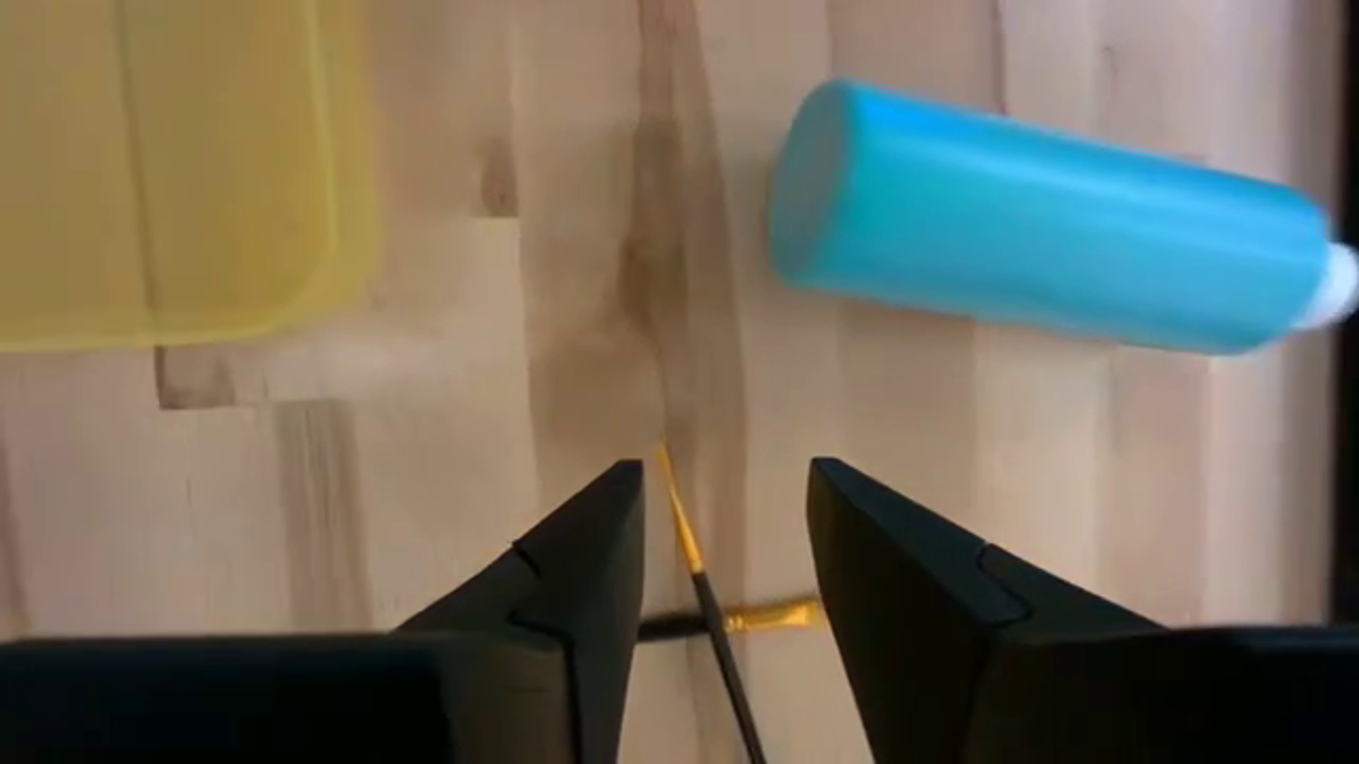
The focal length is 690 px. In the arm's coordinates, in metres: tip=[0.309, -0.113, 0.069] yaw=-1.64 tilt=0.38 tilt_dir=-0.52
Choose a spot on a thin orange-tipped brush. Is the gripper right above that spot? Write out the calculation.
Thin orange-tipped brush: pixel (680, 529)
Spot straight below the gripper: (663, 437)
Gap right in the image ≈ 0.005 m
Gap up in the image ≈ -0.026 m
Image right, in the arm's axes = (cos(yaw), sin(yaw)) = (cos(-1.64), sin(-1.64)) = (-0.069, -0.998)
Image up, in the arm's axes = (-sin(yaw), cos(yaw)) = (0.998, -0.069)
Move = gap right × image right + gap up × image up = 0.005 × (-0.069, -0.998) + (-0.026) × (0.998, -0.069) = (-0.026, -0.003) m
Goal = tip + move = (0.309, -0.113) + (-0.026, -0.003) = (0.283, -0.116) m
Distance to move = √((-0.026)² + (-0.003)²) = 0.026 m
Lined up (within 0.02 m)? 0.026 ≥ 0.02, so no
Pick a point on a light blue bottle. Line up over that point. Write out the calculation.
Light blue bottle: pixel (1039, 213)
Spot straight below the gripper: (663, 437)
Gap right in the image ≈ 0.071 m
Gap up in the image ≈ 0.052 m
Image right, in the arm's axes = (cos(yaw), sin(yaw)) = (cos(-1.64), sin(-1.64)) = (-0.069, -0.998)
Image up, in the arm's axes = (-sin(yaw), cos(yaw)) = (0.998, -0.069)
Move = gap right × image right + gap up × image up = 0.071 × (-0.069, -0.998) + 0.052 × (0.998, -0.069) = (0.047, -0.074) m
Goal = tip + move = (0.309, -0.113) + (0.047, -0.074) = (0.356, -0.187) m
Distance to move = √(0.047² + (-0.074)²) = 0.088 m
Lined up already (within 0.02 m)? 0.088 ≥ 0.02, so no
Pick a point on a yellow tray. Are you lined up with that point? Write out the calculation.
Yellow tray: pixel (173, 172)
Spot straight below the gripper: (663, 437)
Gap right in the image ≈ -0.118 m
Gap up in the image ≈ 0.064 m
Image right, in the arm's axes = (cos(yaw), sin(yaw)) = (cos(-1.64), sin(-1.64)) = (-0.069, -0.998)
Image up, in the arm's axes = (-sin(yaw), cos(yaw)) = (0.998, -0.069)
Move = gap right × image right + gap up × image up = -0.118 × (-0.069, -0.998) + 0.064 × (0.998, -0.069) = (0.072, 0.113) m
Goal = tip + move = (0.309, -0.113) + (0.072, 0.113) = (0.381, 0.000) m
Distance to move = √(0.072² + 0.113²) = 0.134 m
Lined up (within 0.02 m)? 0.134 ≥ 0.02, so no
